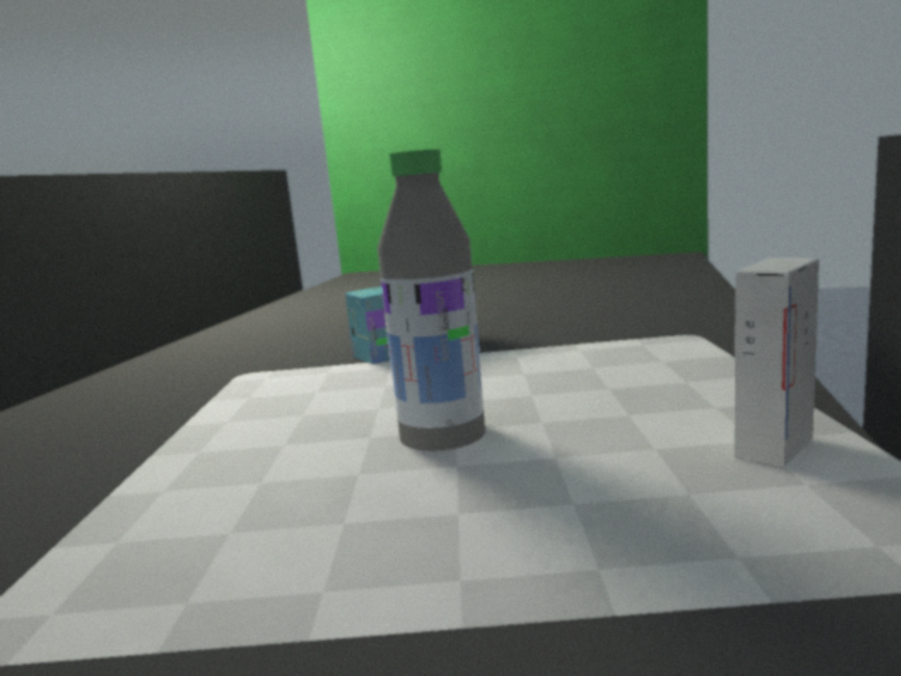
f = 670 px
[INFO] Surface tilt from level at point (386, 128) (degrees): 90
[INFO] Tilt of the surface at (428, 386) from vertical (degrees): 0
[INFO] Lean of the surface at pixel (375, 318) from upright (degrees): 0
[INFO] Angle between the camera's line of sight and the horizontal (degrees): 13
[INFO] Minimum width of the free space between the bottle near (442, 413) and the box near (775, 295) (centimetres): 14.5
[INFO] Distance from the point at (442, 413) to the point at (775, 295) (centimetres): 19.0
